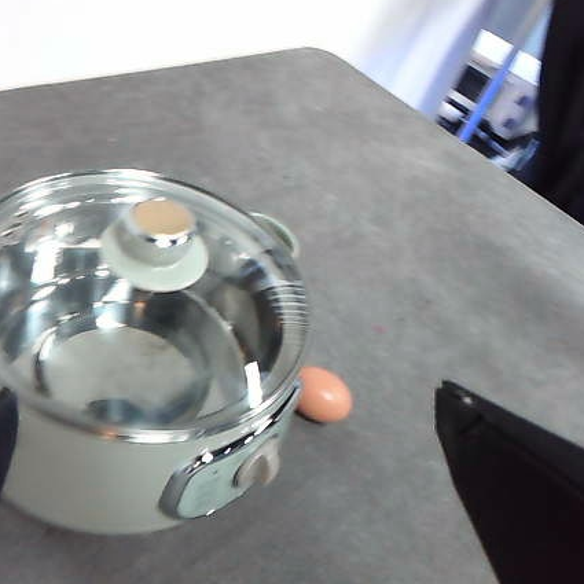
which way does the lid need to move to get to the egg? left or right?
right
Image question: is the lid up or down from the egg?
up
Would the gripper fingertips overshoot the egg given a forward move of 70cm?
yes
